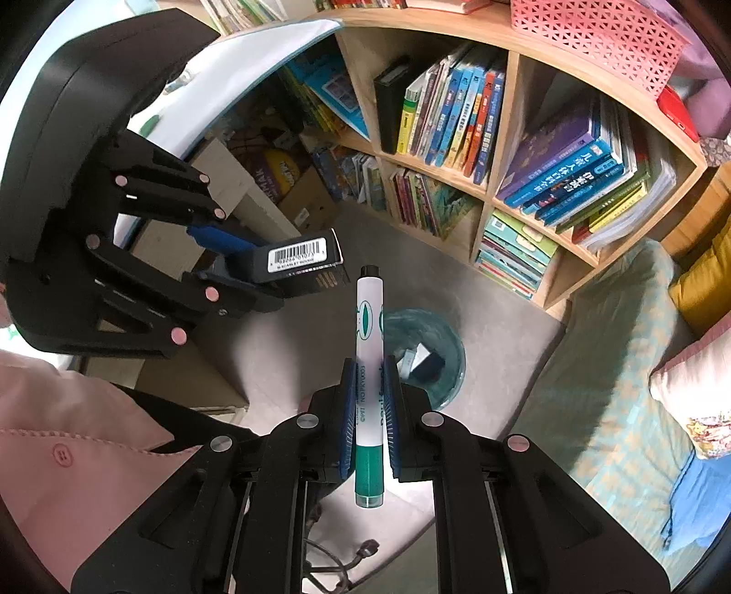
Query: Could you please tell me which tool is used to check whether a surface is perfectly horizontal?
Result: A spirit level
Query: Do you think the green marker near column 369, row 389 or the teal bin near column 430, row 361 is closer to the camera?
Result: The green marker
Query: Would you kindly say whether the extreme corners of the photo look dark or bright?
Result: Most of the extreme corners look dark.
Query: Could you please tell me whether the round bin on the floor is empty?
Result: No, it has a few things inside it.
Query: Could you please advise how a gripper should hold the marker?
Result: Gently, around the middle of its barrel
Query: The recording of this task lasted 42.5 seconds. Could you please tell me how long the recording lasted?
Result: 42.5 seconds
